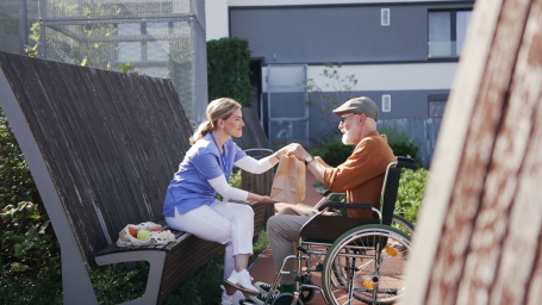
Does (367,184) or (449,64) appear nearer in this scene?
(367,184)

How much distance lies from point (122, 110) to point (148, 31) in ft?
18.5

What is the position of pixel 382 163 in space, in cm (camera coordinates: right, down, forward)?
(72, 7, 545)

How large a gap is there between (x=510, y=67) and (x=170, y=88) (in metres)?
8.47

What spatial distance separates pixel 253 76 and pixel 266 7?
8.41 feet

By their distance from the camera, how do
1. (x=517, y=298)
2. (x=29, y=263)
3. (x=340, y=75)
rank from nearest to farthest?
(x=517, y=298) < (x=29, y=263) < (x=340, y=75)

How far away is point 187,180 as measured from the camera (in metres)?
5.98

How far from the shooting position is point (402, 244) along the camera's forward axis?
5139 millimetres

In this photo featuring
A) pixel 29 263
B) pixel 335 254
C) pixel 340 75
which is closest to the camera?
pixel 335 254

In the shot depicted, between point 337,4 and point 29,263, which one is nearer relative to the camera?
point 29,263

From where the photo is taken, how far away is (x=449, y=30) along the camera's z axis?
98.5ft

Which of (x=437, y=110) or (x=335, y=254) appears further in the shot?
(x=437, y=110)

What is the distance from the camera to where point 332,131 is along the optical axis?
2733cm

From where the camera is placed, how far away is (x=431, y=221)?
1.74ft

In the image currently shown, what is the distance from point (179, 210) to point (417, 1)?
24893 millimetres

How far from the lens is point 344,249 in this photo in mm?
5398

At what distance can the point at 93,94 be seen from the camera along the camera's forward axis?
20.5 feet

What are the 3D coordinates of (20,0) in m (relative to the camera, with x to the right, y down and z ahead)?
(-3.87, -2.35, 12.96)

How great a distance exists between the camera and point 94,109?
20.1ft

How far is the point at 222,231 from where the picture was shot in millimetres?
5852

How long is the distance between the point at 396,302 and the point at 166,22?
786 centimetres

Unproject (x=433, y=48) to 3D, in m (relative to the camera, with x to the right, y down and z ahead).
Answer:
(5.67, -3.65, 29.90)

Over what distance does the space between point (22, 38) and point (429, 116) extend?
19.3m
